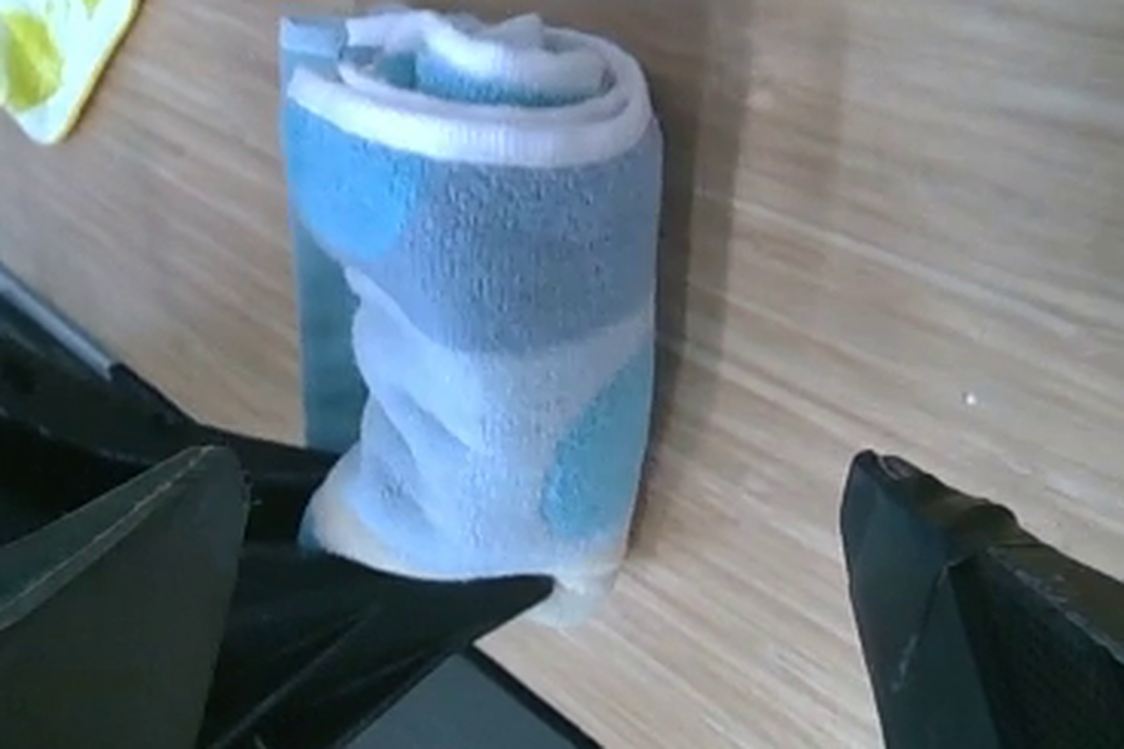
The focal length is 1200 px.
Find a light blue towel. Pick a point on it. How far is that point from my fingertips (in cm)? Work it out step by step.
Where the fingertips would meet: at (538, 470), depth: about 14.9 cm
Light blue towel: at (471, 166), depth: about 18.6 cm
Ahead = object depth - fingertip depth = 18.6 - 14.9 = 3.7 cm
Right of the fingertips: about -1.1 cm
Down from the fingertips: about -4.3 cm
Total distance = sqrt(ahead^2 + right^2 + down^2) = sqrt(3.7^2 + (-1.1)^2 + (-4.3)^2) = 5.8 cm
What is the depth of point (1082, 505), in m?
0.188
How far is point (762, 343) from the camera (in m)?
0.228
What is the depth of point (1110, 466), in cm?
18.3
